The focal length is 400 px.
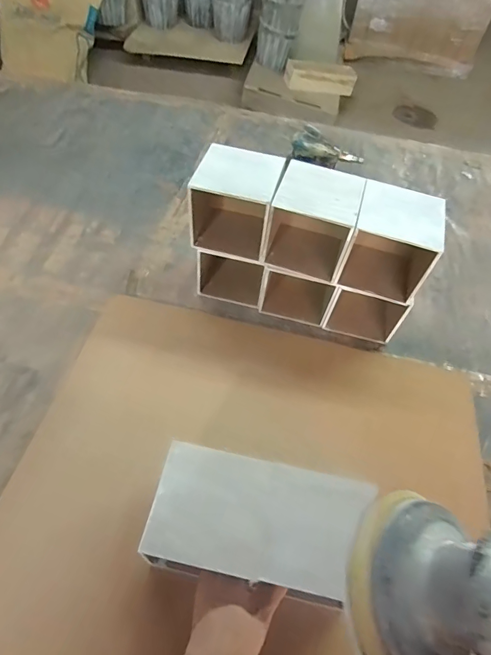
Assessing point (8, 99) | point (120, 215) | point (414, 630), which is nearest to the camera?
point (414, 630)

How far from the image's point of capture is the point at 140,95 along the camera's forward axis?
1.14 meters

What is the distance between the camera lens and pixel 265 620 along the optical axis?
379 millimetres

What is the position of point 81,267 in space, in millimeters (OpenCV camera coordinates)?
(-299, -109, 734)

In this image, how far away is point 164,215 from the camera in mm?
829

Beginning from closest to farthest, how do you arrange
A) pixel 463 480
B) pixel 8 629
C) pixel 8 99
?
pixel 8 629
pixel 463 480
pixel 8 99

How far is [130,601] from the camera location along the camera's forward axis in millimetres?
438

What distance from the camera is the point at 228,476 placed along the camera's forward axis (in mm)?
411

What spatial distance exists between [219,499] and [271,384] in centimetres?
25.6

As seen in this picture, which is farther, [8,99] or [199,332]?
[8,99]

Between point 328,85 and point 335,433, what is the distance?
2399 millimetres

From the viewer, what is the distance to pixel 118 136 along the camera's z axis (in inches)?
39.75

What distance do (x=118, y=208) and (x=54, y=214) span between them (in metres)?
0.13

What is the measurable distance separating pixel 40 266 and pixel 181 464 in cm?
51.3

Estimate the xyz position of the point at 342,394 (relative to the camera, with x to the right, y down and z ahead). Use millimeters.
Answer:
(154, 107, 641)

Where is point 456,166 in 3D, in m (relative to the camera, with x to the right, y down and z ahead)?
(0.535, -0.408, 1.023)

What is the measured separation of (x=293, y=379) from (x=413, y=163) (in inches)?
28.17

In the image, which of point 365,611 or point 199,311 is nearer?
point 365,611

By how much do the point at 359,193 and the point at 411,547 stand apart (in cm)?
43.8

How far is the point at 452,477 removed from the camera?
544 millimetres

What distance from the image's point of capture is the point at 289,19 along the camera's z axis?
2271mm

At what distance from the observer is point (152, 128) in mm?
1028

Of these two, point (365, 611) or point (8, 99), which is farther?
point (8, 99)
